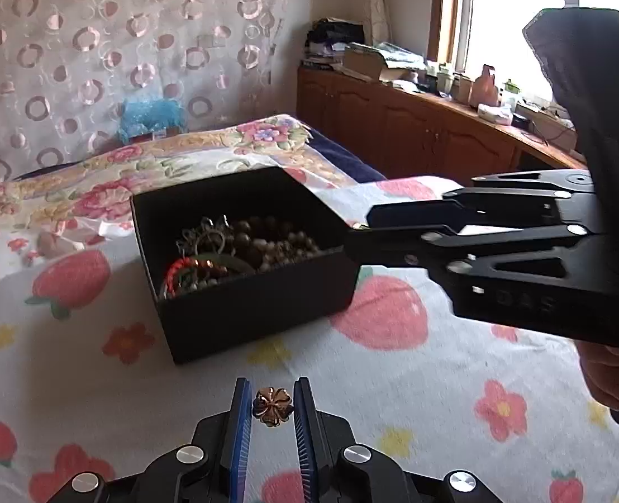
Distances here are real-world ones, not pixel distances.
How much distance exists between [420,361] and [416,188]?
27.1 cm

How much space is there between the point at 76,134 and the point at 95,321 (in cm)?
189.2

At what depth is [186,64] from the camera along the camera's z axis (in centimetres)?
169.7

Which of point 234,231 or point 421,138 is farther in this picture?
point 421,138

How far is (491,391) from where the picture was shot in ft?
0.62

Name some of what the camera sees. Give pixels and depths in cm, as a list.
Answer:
- black jewelry box (257, 309): 19.0 cm
- strawberry-print bedsheet (386, 426): 16.8 cm

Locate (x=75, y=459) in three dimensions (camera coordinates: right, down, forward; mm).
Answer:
(-123, 106, 125)

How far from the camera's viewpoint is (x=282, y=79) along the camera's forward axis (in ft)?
6.72

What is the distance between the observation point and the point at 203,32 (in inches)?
63.93

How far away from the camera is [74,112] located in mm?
1456

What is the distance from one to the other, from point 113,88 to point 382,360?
79.01 inches

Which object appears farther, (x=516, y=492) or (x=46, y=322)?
(x=46, y=322)

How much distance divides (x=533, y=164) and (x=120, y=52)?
201.8 cm

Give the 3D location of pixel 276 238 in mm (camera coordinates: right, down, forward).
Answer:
(-25, -10, 265)

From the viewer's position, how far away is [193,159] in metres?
1.14

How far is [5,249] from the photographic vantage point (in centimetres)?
64.2

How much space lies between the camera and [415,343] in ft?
0.72
